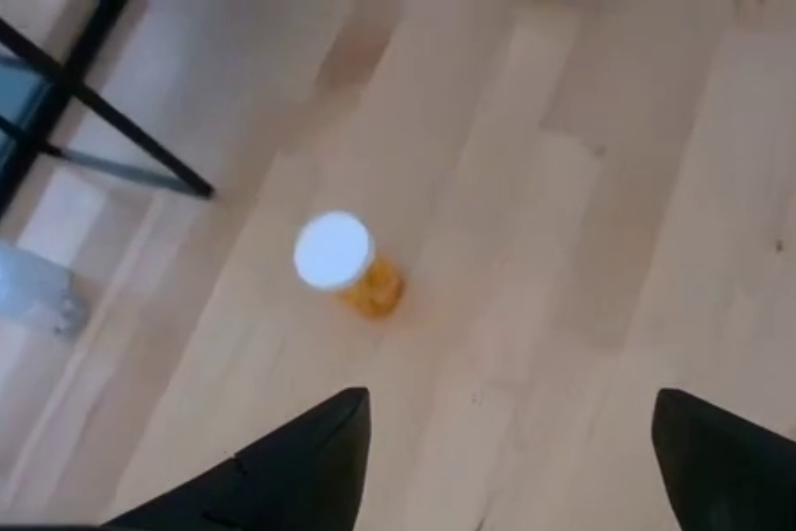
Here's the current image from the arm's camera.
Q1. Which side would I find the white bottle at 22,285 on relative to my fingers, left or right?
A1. left

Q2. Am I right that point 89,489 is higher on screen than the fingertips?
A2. no

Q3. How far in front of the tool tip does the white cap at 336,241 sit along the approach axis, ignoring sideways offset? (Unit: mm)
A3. roughly 218 millimetres

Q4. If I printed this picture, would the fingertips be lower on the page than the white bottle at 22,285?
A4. yes

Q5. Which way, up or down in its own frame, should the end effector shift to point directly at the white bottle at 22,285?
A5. down

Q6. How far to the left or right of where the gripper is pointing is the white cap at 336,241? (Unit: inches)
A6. 3.1 inches left

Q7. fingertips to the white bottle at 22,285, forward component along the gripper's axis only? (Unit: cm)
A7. roughly 28.5 centimetres

